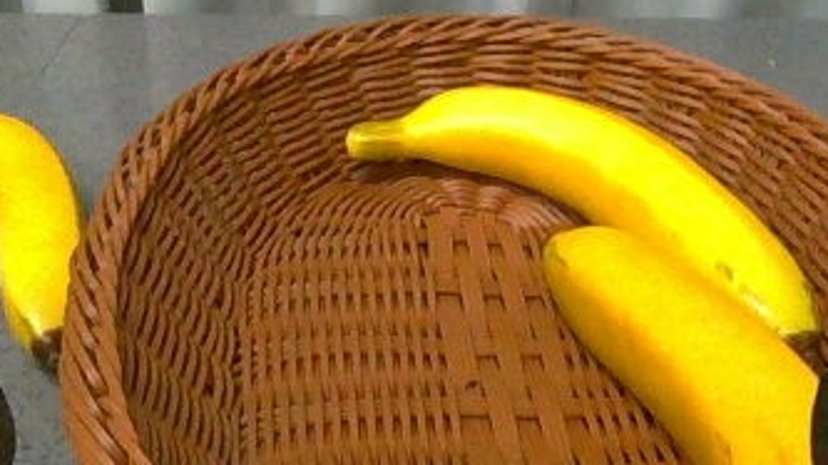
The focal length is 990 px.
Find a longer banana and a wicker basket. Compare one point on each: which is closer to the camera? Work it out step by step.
Longer banana: pixel (563, 147), depth ~ 38.6 cm
Wicker basket: pixel (346, 438), depth ~ 29.6 cm
Compare the depths: 29.6 < 38.6
Closer to the camera: wicker basket
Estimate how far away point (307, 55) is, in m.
0.41
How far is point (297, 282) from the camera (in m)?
0.36
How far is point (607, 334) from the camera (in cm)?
30.8
